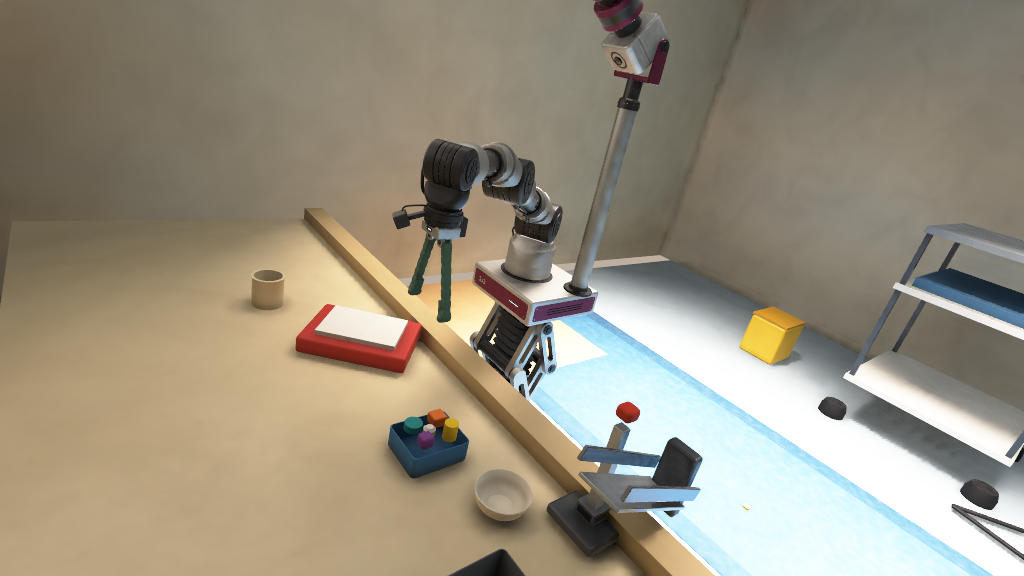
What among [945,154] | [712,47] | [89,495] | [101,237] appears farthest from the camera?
[712,47]

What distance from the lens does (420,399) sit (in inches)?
52.62

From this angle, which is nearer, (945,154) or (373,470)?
(373,470)

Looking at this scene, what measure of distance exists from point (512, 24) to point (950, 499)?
4034 millimetres

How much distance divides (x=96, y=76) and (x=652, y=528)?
308.3cm

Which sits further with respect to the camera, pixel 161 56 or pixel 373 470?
pixel 161 56

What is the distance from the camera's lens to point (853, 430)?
3.442m

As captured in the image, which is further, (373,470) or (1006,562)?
(1006,562)

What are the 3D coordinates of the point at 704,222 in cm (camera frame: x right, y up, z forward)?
(212.6, 72.3, 575.4)

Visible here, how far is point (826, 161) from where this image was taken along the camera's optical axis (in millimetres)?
4765

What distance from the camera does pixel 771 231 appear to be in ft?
17.072

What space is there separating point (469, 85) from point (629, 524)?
3338mm

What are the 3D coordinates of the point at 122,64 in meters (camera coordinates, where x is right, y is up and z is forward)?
(-1.894, 1.087, 2.534)

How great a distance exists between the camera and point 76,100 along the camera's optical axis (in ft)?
8.170

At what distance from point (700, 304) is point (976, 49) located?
2793mm

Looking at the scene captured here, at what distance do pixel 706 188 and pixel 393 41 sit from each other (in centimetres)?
379.1

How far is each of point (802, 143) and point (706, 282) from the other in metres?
1.627

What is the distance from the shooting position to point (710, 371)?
3.775 metres

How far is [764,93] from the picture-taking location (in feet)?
16.836

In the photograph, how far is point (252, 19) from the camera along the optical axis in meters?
2.771

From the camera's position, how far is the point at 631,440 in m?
2.824

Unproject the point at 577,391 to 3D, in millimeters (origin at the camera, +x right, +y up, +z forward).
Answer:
(396, -626, 3150)

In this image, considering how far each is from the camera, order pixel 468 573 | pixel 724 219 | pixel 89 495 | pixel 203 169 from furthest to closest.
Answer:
pixel 724 219 → pixel 203 169 → pixel 89 495 → pixel 468 573
